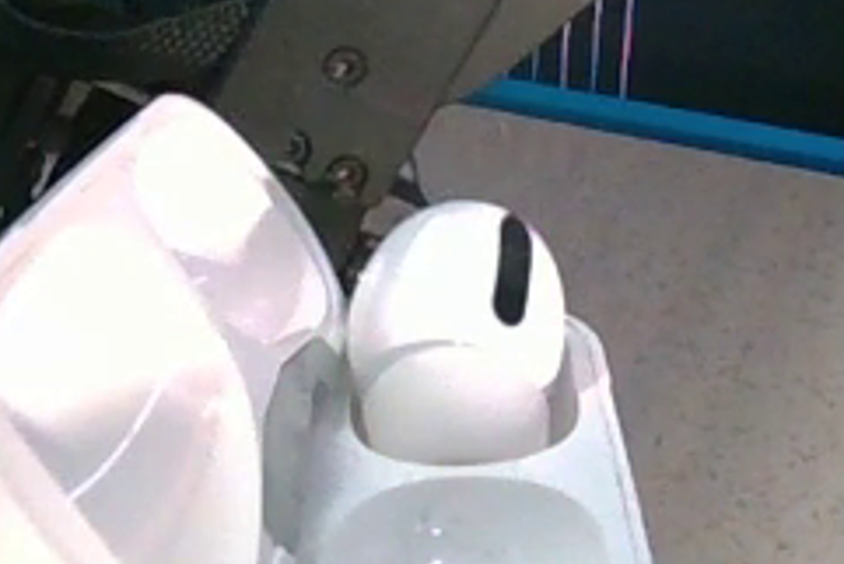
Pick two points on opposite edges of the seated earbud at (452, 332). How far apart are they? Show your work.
Actual span ≈ 1.4 cm
Edge pixels: (348, 332), (565, 332)
Span in the image = 565 − 348 = 217 px
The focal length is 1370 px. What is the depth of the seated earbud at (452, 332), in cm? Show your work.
Distance from the camera = focal length × actual span ÷ span in the image = 1370 × 1.4 ÷ 217 = 8.8 cm
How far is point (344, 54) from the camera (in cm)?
20.2
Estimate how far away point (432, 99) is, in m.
0.21
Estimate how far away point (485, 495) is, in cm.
7.0
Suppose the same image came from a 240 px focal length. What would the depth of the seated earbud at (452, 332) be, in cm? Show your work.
Distance from the camera = focal length × actual span ÷ span in the image = 240 × 1.4 ÷ 217 = 1.5 cm
